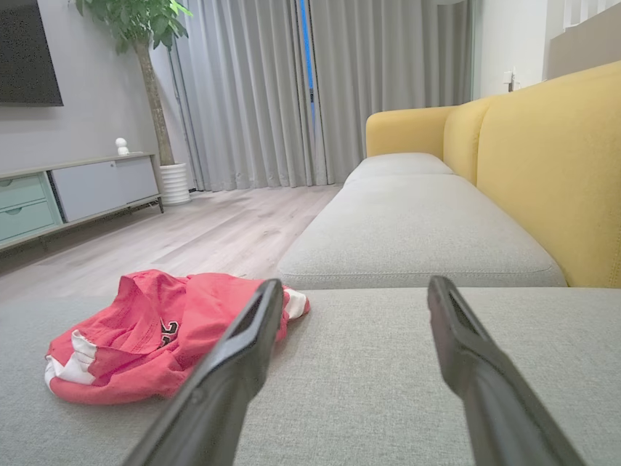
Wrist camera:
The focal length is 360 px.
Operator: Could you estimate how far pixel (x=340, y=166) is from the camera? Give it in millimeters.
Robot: 3754 millimeters.
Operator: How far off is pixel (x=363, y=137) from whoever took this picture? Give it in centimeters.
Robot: 361.8 centimeters.
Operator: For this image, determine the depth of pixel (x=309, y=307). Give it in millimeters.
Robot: 424 millimeters.
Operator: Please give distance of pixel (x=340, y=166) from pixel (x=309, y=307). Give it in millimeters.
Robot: 3432 millimeters.
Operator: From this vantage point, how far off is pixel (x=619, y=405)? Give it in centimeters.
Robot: 22.7 centimeters.
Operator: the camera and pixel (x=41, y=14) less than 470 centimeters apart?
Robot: Yes.
